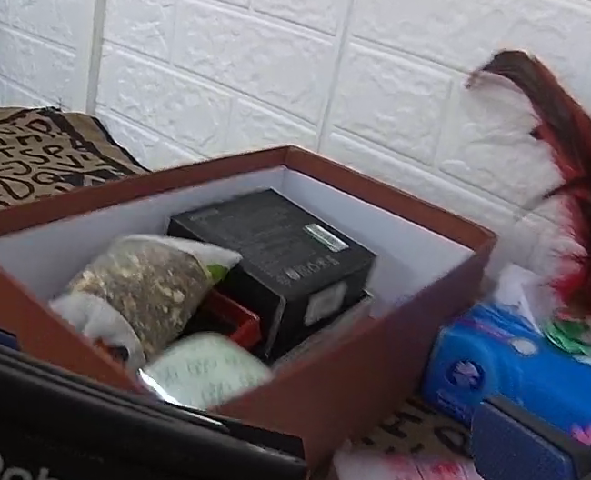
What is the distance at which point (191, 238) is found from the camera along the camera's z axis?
1.366 feet

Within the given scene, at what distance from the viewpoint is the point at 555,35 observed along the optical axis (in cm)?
41.4

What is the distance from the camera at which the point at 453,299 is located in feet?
1.339

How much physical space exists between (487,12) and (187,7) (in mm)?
309

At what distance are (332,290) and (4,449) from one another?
37.1 cm

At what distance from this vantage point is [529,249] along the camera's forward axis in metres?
0.462

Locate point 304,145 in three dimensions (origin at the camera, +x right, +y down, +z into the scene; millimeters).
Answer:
(8, -80, 576)

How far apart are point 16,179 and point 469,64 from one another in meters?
0.424

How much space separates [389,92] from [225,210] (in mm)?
162

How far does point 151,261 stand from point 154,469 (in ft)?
0.959

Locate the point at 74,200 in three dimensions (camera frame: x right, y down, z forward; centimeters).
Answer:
(-12.8, -2.3, 38.1)

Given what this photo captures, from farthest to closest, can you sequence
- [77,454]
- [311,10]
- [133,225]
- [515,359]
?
[311,10] → [133,225] → [515,359] → [77,454]

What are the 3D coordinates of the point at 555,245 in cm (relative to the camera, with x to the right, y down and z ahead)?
(18.1, 0.4, 45.0)

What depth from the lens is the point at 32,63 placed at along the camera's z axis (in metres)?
0.832

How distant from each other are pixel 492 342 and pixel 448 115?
0.567 feet

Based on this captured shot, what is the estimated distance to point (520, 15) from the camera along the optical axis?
0.427 meters

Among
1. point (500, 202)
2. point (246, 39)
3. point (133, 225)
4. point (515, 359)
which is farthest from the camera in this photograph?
point (246, 39)

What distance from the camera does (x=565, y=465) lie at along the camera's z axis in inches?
3.78

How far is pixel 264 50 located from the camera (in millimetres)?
578

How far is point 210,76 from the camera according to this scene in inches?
24.72

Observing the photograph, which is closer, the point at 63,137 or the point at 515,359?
the point at 515,359

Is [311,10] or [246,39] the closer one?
[311,10]

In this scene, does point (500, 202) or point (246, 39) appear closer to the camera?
point (500, 202)
